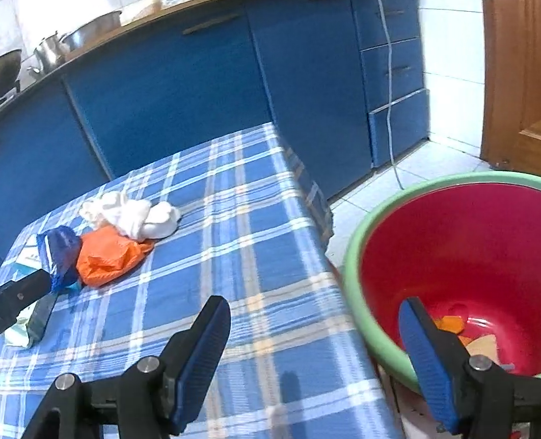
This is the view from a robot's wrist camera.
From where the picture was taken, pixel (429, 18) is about 951 mm away.
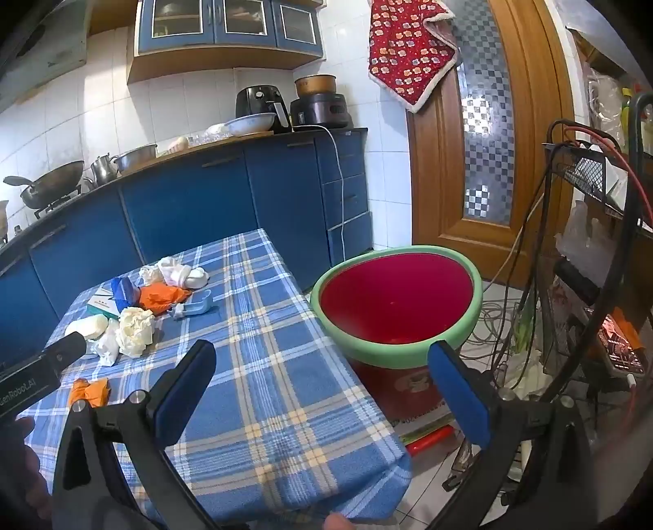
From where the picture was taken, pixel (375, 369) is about 276 mm away.
